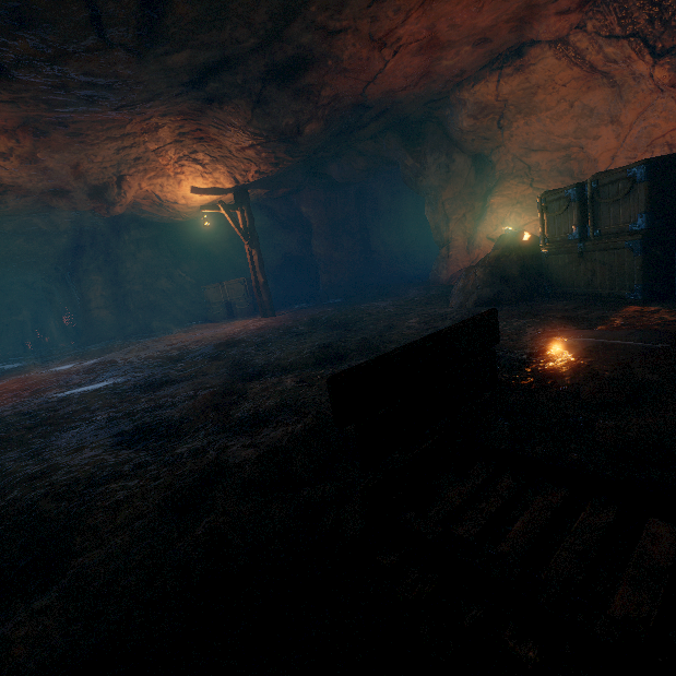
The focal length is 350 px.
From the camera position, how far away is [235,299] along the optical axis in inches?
626

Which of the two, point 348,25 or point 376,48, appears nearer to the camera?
point 348,25

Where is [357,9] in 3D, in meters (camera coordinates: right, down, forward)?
(0.30, -4.98, 5.30)

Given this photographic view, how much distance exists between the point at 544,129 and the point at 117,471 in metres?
11.0

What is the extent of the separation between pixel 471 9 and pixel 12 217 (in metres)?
15.6

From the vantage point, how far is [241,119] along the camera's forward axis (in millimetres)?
7607

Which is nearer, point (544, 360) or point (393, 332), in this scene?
point (544, 360)

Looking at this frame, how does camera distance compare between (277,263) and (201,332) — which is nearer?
(201,332)

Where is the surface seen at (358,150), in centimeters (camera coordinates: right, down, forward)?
(70, -640, 1191)

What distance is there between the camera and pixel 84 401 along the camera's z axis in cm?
513

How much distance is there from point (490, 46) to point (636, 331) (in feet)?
24.2

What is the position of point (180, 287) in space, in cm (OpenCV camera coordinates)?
(-882, -283, 1960)

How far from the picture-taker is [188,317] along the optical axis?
60.5 ft

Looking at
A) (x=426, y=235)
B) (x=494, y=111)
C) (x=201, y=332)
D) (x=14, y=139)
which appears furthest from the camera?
(x=426, y=235)

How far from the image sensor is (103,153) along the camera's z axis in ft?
29.9

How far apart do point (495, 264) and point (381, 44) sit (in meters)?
4.56

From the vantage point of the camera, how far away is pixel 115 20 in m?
4.28

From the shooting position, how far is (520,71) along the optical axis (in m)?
7.81

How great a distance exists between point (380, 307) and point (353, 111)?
5087mm

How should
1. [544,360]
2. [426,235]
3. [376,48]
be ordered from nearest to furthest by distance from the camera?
[544,360], [376,48], [426,235]

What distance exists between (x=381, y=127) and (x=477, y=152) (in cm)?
301

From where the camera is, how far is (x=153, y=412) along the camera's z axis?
392 cm

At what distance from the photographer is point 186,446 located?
273 centimetres
